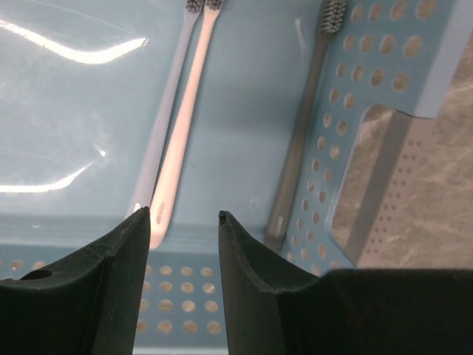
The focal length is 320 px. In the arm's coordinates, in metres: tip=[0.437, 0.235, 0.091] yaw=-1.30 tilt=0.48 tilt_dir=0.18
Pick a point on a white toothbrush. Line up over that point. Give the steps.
White toothbrush: at (144, 188)
Spot straight below the gripper: (182, 164)
Offset right in the image ~ -0.026 m
Offset up in the image ~ -0.019 m
Image right, in the arm's axes = (cos(yaw), sin(yaw)) = (cos(-1.30), sin(-1.30)) = (0.267, -0.964)
Image up, in the arm's axes = (-sin(yaw), cos(yaw)) = (0.964, 0.267)
Move = offset right * image right + offset up * image up = -0.026 * (0.267, -0.964) + (-0.019) * (0.964, 0.267) = (-0.025, 0.020) m
Goal = tip + move = (0.437, 0.235) + (-0.025, 0.020) = (0.412, 0.255) m
Length of the move = sqrt((-0.025)**2 + 0.020**2) = 0.032 m
Already lined up (within 0.02 m)? 0.032 >= 0.02, so no
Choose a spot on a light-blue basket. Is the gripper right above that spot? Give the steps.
Light-blue basket: at (20, 81)
Spot straight below the gripper: (182, 164)
Offset right in the image ~ -0.096 m
Offset up in the image ~ 0.054 m
Image right, in the arm's axes = (cos(yaw), sin(yaw)) = (cos(-1.30), sin(-1.30)) = (0.267, -0.964)
Image up, in the arm's axes = (-sin(yaw), cos(yaw)) = (0.964, 0.267)
Move = offset right * image right + offset up * image up = -0.096 * (0.267, -0.964) + 0.054 * (0.964, 0.267) = (0.026, 0.107) m
Goal = tip + move = (0.437, 0.235) + (0.026, 0.107) = (0.463, 0.342) m
Length of the move = sqrt(0.026**2 + 0.107**2) = 0.110 m
Lined up (within 0.02 m)? 0.110 >= 0.02, so no
